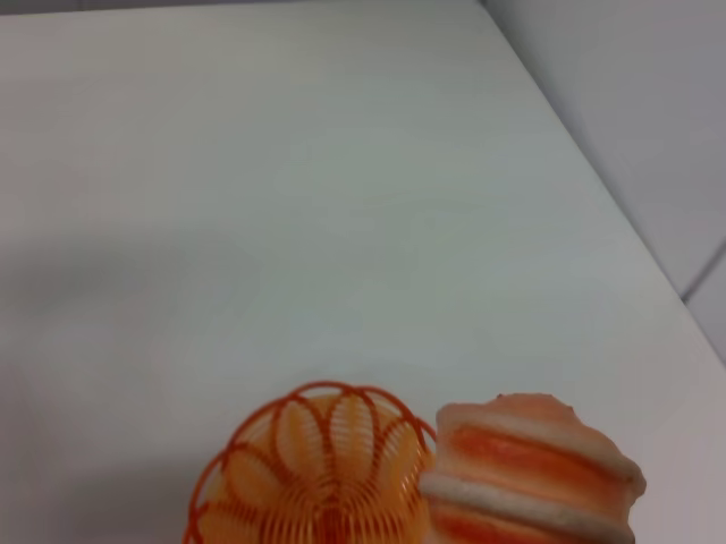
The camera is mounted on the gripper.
Between the point at 352,407 and the point at 642,296, the one lying at greater depth is the point at 642,296.
The 3D distance between the point at 642,296 and the point at 526,186 comes to 0.119 m.
Measured in 3D, the distance from the point at 482,36 to the point at 327,98 is 0.182 m.
The distance between the lens and the point at 526,186 is 0.526 m.
The point at 275,324 lies at a distance from the point at 352,181 of about 0.139 m.
Checking the point at 275,324 against the point at 327,98, the farther from the camera turns out to be the point at 327,98.
The depth at the point at 482,36 is 0.649 m.
